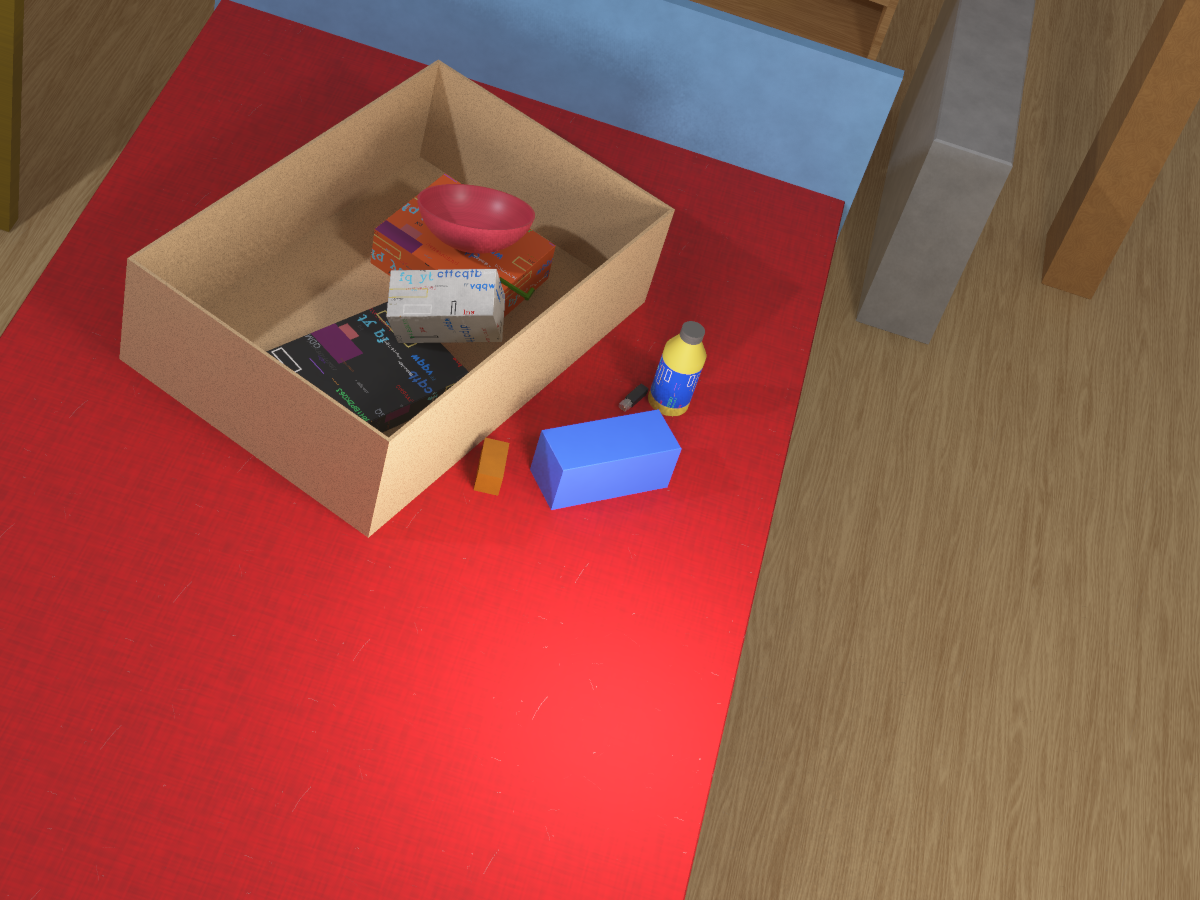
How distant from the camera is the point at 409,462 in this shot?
2453 mm

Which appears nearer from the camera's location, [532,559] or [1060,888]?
[532,559]

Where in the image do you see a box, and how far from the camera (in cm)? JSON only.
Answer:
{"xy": [446, 305], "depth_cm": 259.0}

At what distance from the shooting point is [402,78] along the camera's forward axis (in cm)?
308.6

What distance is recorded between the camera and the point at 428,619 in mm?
2419

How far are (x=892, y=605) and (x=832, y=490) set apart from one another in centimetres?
26.8

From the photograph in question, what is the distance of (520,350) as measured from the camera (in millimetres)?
2557

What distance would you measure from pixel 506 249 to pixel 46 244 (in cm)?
135.3

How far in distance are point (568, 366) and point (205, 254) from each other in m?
0.492

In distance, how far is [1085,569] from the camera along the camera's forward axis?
3.818 m

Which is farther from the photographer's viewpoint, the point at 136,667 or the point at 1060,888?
the point at 1060,888

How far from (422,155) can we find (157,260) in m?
0.562

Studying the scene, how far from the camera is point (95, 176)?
393.9cm

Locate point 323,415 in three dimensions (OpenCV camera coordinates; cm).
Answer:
(-31.8, -4.0, 240.5)

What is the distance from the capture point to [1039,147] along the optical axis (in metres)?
4.685

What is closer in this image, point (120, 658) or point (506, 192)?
point (120, 658)

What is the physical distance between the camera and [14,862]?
2.097m

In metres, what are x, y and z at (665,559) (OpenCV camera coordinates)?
(0.080, 0.134, 2.563)
